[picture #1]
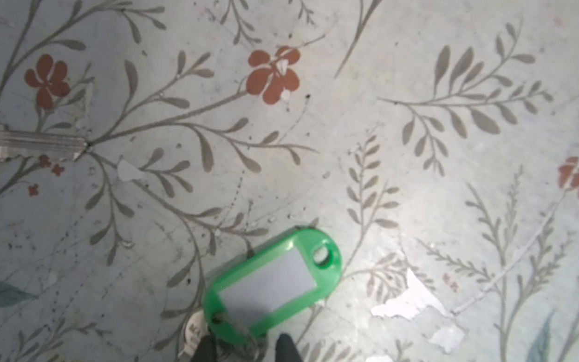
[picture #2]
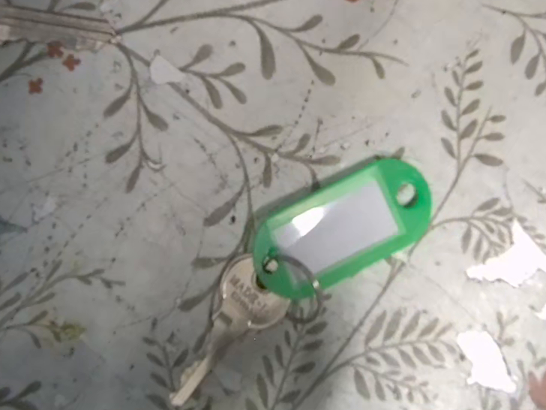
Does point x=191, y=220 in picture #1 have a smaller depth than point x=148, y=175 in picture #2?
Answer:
yep
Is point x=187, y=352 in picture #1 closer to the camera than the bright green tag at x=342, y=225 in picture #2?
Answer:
yep
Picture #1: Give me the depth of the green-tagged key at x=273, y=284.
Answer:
0.105 meters
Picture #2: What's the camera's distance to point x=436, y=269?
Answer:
0.133 meters
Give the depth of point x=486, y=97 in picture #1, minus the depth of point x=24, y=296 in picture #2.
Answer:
-0.021 meters
